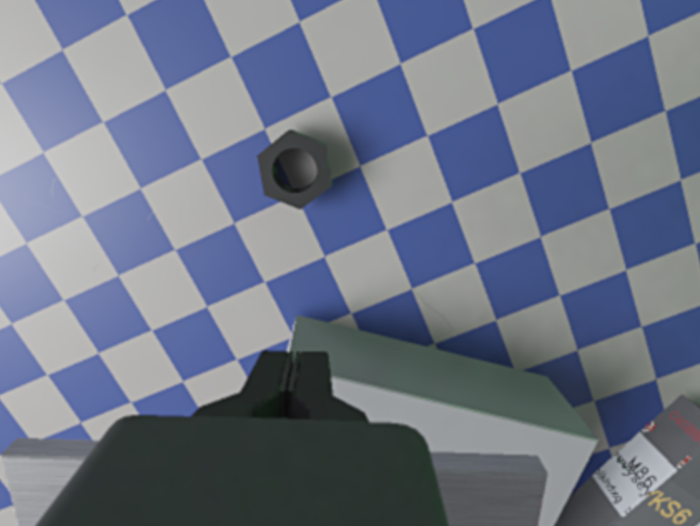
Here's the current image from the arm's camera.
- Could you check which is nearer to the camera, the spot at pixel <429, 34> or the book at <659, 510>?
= spot at pixel <429, 34>
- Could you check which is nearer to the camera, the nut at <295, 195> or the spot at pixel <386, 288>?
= nut at <295, 195>
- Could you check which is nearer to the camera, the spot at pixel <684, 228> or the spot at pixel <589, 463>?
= spot at pixel <684, 228>
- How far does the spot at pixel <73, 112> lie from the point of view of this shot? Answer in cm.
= 22.1
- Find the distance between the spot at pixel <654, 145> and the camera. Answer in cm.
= 23.4
